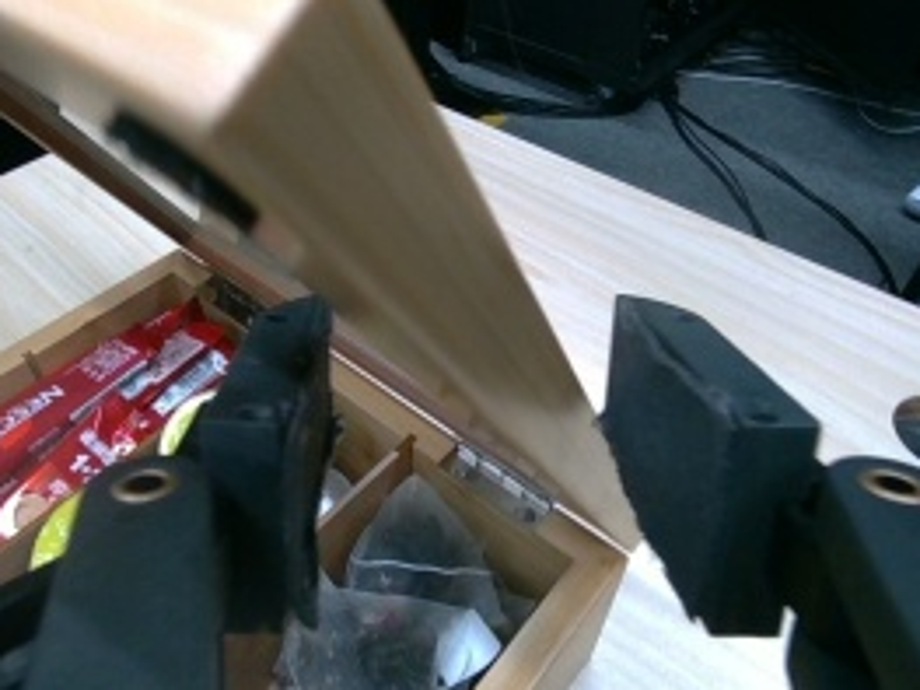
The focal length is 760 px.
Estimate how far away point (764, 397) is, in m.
0.073
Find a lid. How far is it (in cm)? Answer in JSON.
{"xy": [155, 8], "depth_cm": 4.6}
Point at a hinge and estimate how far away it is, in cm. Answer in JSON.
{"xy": [491, 478], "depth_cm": 25.3}
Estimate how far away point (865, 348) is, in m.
0.397
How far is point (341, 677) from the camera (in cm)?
21.4
